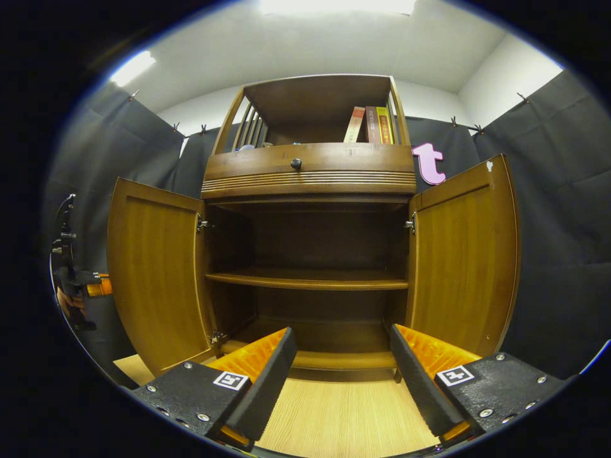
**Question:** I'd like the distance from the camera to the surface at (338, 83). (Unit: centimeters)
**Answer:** 58.4 cm

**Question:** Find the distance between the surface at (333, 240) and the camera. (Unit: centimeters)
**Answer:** 80.3 cm

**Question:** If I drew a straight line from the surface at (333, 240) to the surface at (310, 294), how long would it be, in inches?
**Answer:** 10.7 in

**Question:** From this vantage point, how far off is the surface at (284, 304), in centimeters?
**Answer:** 81.7 cm

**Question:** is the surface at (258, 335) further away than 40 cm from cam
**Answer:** yep

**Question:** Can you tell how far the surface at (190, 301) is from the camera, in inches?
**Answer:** 17.5 in

